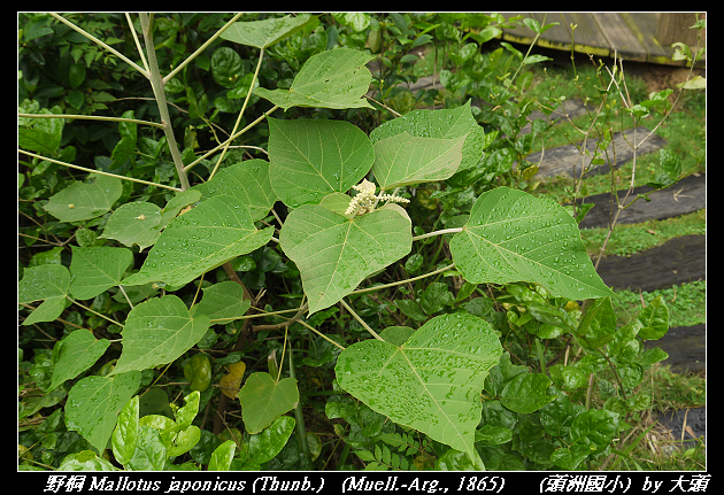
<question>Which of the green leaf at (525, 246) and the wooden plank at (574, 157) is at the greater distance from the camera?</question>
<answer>wooden plank</answer>
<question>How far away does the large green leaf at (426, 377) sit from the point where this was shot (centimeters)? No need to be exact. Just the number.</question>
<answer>53</answer>
